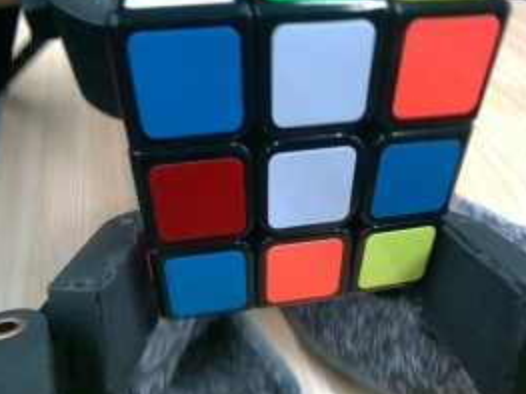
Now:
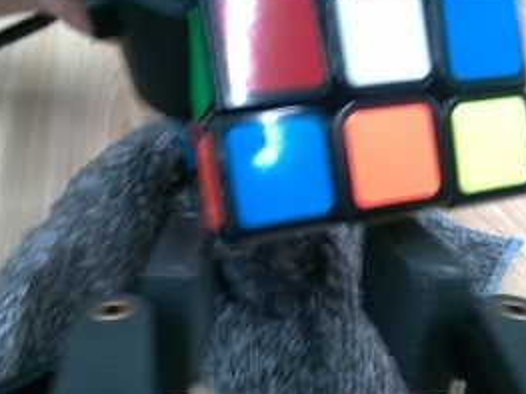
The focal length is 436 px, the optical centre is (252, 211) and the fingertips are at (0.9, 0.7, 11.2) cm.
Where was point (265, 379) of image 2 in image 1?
[388, 346]
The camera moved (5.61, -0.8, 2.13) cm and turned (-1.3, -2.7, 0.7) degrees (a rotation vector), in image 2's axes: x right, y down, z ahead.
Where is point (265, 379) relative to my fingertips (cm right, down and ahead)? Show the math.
Same point in image 1: (388, 346)
Lens distortion: small
With the camera's turn undone = (388, 346) rotated by (1.3, 2.7, -0.7) degrees = (411, 335)
Parallax in x = 411 − 265 = 146 px
Pixels from centre = 411 − 252 = 159 px
Depth = (focal length × move right − pixels from centre × move ahead) / parallax = (436 × 5.61 − 159 × 2.13) / 146 = (2445.96 − 338.67) / 146 = 2107.29 / 146 = 14.4 cm
Right of the camera = (x − centre x) × depth / focal length = (265 − 252) × 14.4 / 436 = 0.4 cm
Down from the camera = (y − centre y) × depth / focal length = (379 − 211) × 14.4 / 436 = 5.5 cm
From the fingertips = (right, down, depth) − fingertips = (0.4, 5.5, 14.4) − (0.9, 0.7, 11.2) = (-0.5, 4.8, 3.2) cm
Would the fingertips close on that exact spot? no
